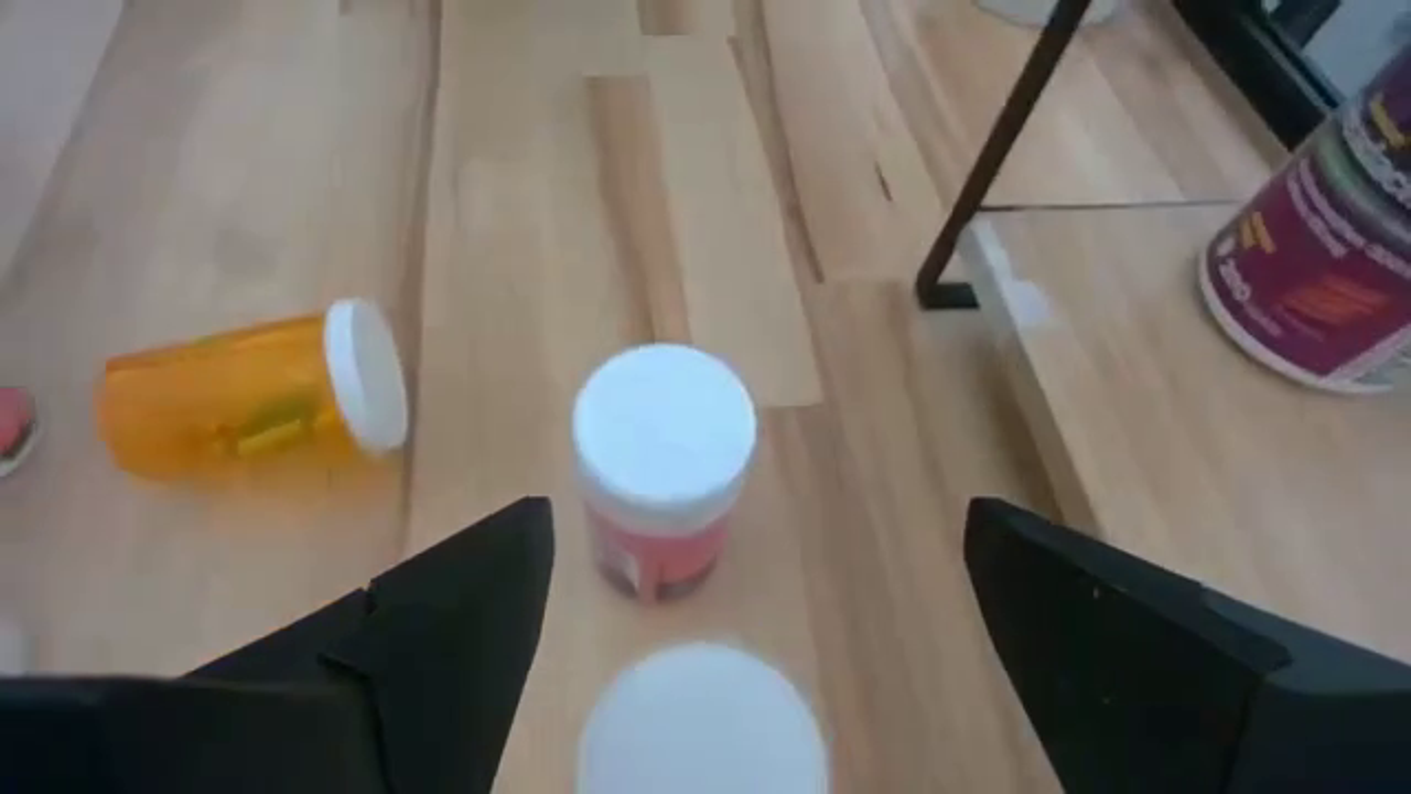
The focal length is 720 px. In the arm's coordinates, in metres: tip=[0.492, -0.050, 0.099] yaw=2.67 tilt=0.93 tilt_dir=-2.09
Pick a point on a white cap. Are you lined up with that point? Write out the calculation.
White cap: at (702, 728)
Where the gripper would land, going straight down: (717, 672)
Offset right in the picture ≈ -0.008 m
Offset up in the picture ≈ -0.024 m
Picture right, in the arm's axes = (cos(yaw), sin(yaw)) = (cos(2.67), sin(2.67)) = (-0.891, 0.454)
Picture up, in the arm's axes = (-sin(yaw), cos(yaw)) = (-0.454, -0.891)
Move = offset right × picture right + offset up × picture up = -0.008 × (-0.891, 0.454) + (-0.024) × (-0.454, -0.891) = (0.018, 0.018) m
Goal = tip + move = (0.492, -0.050) + (0.018, 0.018) = (0.510, -0.032) m
Length of the move = √(0.018² + 0.018²) = 0.025 m
Lined up (within 0.02 m)? 0.025 ≥ 0.02, so no
